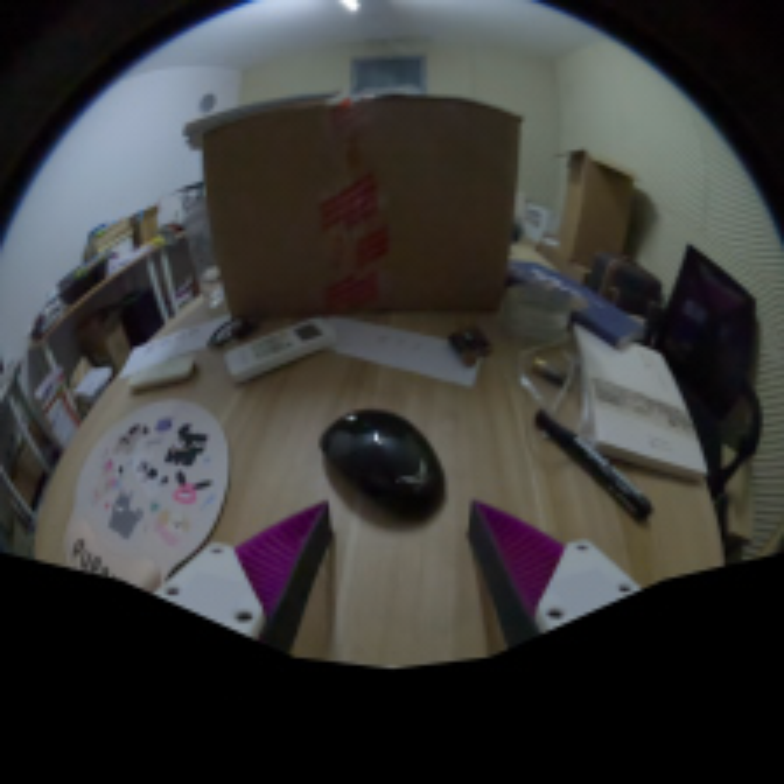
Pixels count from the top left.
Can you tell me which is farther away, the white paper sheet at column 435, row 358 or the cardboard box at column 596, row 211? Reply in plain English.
The cardboard box.
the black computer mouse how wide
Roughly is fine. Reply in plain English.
5 centimetres
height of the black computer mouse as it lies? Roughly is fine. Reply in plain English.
Its top is 3 centimetres up.
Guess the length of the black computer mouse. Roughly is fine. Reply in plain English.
10 centimetres.
